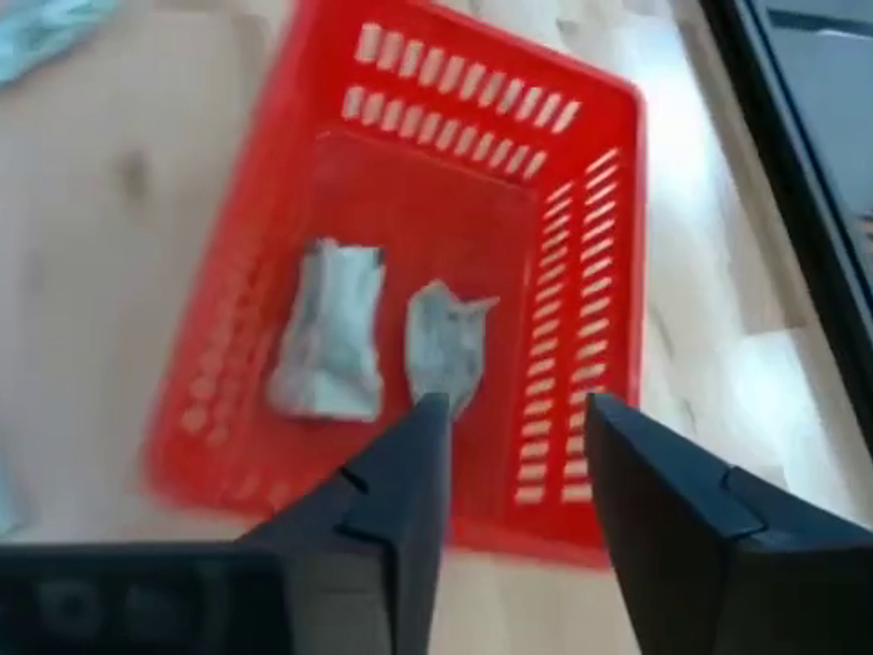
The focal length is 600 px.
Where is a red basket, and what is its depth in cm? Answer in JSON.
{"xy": [444, 144], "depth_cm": 21.9}
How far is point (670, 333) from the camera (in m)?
0.24
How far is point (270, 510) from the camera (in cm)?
12.2
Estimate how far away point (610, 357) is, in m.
0.17
